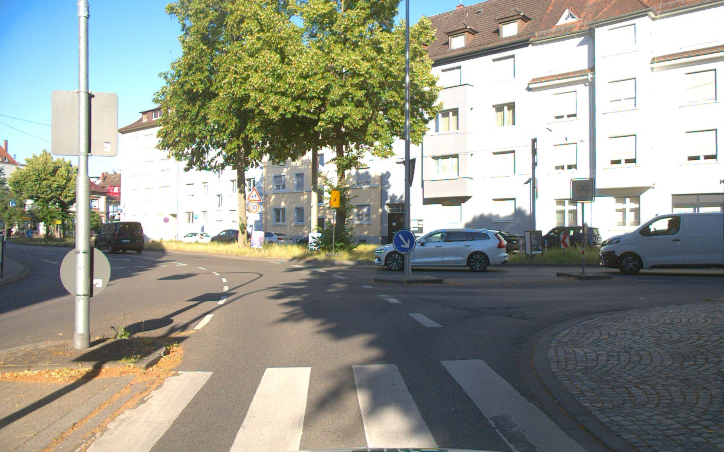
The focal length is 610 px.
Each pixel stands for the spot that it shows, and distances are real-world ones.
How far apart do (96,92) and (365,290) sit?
820cm

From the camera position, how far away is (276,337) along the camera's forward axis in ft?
28.0

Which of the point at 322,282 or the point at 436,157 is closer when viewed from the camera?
the point at 322,282

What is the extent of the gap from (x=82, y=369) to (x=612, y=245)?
16.9 m

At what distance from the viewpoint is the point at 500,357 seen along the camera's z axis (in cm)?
705

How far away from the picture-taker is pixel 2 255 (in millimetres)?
19530

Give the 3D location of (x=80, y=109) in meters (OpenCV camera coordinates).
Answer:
(-3.46, -1.30, 7.33)

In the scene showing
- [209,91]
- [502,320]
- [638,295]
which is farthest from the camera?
[209,91]

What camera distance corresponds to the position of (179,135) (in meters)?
35.1

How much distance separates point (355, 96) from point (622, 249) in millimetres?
13675

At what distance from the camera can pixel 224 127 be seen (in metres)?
31.2

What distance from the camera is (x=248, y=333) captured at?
8788mm

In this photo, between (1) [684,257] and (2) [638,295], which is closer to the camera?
(2) [638,295]

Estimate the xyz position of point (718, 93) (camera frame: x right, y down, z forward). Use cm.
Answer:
(1935, -676, 3360)

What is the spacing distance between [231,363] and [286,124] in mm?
23912

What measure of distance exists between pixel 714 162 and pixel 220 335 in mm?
33188

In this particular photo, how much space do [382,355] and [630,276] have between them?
1278 cm

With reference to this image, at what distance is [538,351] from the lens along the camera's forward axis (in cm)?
732

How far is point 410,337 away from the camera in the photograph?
332 inches

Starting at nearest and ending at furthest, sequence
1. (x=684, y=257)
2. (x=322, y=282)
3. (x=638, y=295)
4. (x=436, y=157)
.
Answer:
(x=638, y=295) < (x=322, y=282) < (x=684, y=257) < (x=436, y=157)

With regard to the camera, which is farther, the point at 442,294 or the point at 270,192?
the point at 270,192

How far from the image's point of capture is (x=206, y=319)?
1013 cm

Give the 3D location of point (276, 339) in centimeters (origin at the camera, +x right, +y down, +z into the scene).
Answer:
(-125, 154, 837)
